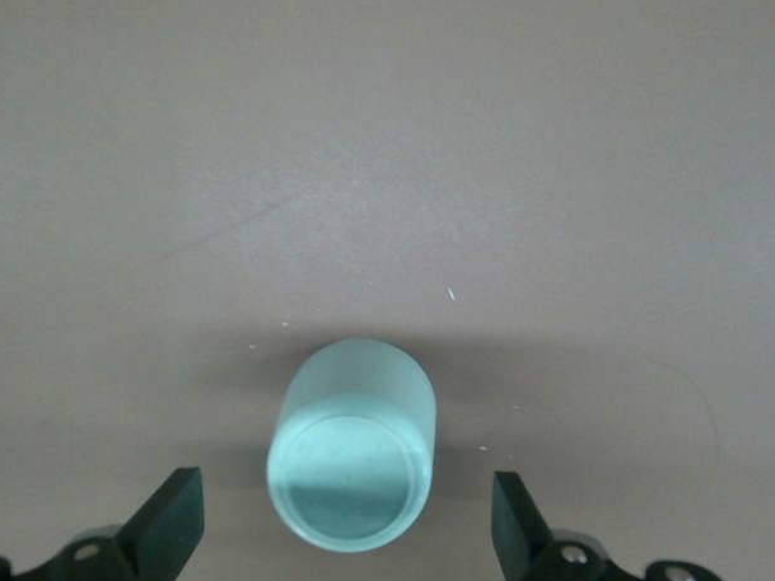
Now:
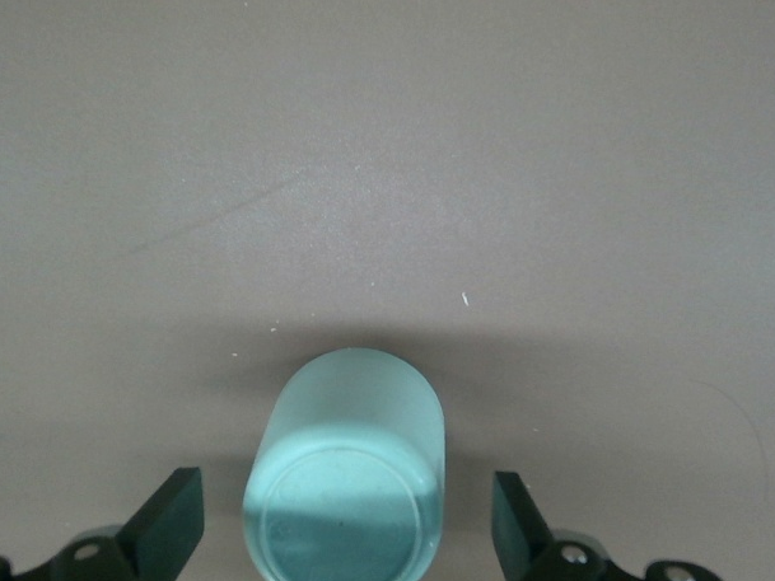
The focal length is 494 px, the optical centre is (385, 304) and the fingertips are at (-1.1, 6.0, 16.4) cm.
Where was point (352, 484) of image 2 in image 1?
[357, 445]
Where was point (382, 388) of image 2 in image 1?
[381, 368]
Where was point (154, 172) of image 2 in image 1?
[178, 188]
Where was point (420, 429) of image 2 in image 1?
[414, 403]
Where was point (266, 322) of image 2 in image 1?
[279, 317]
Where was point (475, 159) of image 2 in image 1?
[458, 172]
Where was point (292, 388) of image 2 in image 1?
[303, 373]
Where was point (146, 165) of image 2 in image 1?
[171, 183]
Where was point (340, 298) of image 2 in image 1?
[343, 295]
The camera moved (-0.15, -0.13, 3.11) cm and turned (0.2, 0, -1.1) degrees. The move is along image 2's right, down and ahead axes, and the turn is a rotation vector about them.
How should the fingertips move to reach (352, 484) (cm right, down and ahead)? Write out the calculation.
Same point in image 1: (357, 445)
Lens distortion: small
With the camera's turn undone = (357, 445) rotated by (-0.2, 0, 1.1) degrees = (354, 446)
Shift in y = 446 − 484 = -38 px
Pixels from centre = 446 − 304 = 142 px
Depth = (focal length × move down − pixels from centre × move ahead) / shift = (494 × (-0.13) − 142 × 3.11) / (-38) = (-64.22 − 441.62) / (-38) = -505.84 / (-38) = 13.3 cm
Right of the camera = (x − centre x) × depth / focal length = (352 − 385) × 13.3 / 494 = -0.9 cm
Down from the camera = (y − centre y) × depth / focal length = (484 − 304) × 13.3 / 494 = 4.8 cm
Offset = (right, down, depth) − fingertips = (-0.9, 4.8, 13.3) − (-1.1, 6.0, 16.4) = (0.2, -1.2, -3.1) cm
If I closed now, would that point be between the fingertips? maybe
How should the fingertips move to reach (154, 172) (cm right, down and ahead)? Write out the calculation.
Same point in image 1: (178, 188)
Lens distortion: small
With the camera's turn undone = (178, 188) rotated by (-0.2, 0, 1.1) degrees = (180, 186)
Shift in x = 180 − 154 = 26 px
Pixels from centre = 180 − 385 = -205 px
Depth = (focal length × move right − pixels from centre × move ahead) / shift = (494 × (-0.15) − (-205) × 3.11) / 26 = (-74.1 − (-637.55)) / 26 = 563.45 / 26 = 21.7 cm
Right of the camera = (x − centre x) × depth / focal length = (154 − 385) × 21.7 / 494 = -10.1 cm
Down from the camera = (y − centre y) × depth / focal length = (172 − 304) × 21.7 / 494 = -5.8 cm
Offset = (right, down, depth) − fingertips = (-10.1, -5.8, 21.7) − (-1.1, 6.0, 16.4) = (-9.0, -11.8, 5.3) cm
If I closed now, would that point be between the fingertips? no
